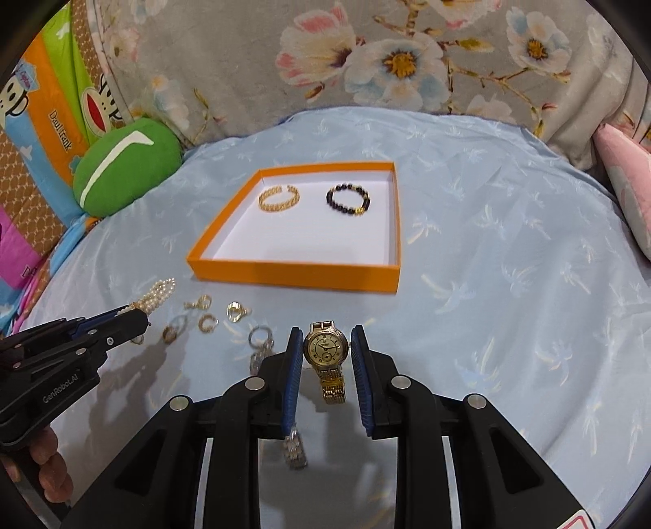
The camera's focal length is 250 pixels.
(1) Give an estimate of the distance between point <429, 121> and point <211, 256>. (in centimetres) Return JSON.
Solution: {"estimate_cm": 46.5}
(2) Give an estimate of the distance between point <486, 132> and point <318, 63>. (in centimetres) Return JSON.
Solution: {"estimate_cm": 37.5}
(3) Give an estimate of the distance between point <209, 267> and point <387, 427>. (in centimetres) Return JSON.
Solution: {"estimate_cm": 22.0}
